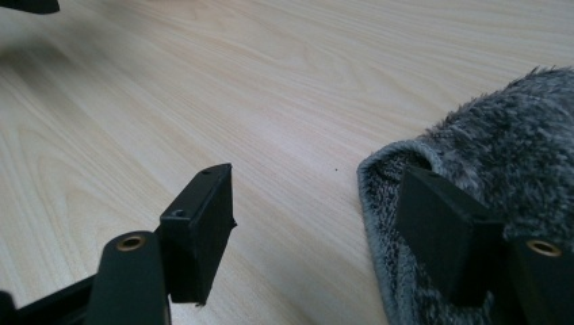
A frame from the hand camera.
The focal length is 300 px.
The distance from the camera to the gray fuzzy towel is eleven centimetres.
